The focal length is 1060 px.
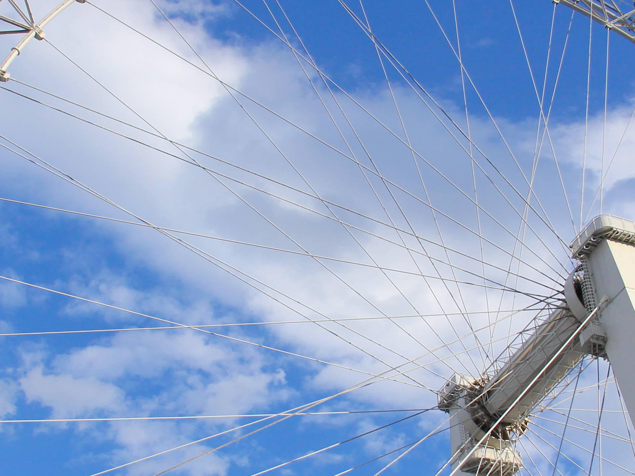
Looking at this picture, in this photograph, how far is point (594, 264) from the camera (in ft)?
42.0

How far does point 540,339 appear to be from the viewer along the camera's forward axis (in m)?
13.6

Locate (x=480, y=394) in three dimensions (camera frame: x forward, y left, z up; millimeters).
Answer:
(14489, -2229, -2149)

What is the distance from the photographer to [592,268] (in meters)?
12.8

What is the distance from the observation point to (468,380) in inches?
581

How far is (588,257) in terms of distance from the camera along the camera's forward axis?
1294cm

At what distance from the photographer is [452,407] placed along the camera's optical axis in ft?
48.7

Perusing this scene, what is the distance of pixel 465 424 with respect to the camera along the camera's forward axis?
1468 centimetres

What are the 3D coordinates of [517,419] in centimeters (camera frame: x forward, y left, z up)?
(1432, -269, -246)

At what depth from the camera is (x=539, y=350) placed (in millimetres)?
13685

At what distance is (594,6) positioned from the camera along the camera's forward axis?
18837 mm

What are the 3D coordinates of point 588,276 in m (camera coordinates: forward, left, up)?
(12.85, -3.25, -0.47)
